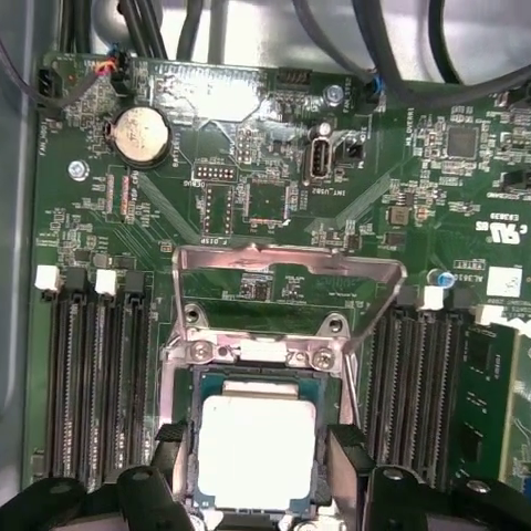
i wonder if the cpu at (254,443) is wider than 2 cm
yes

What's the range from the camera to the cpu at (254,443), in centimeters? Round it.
approx. 16 cm

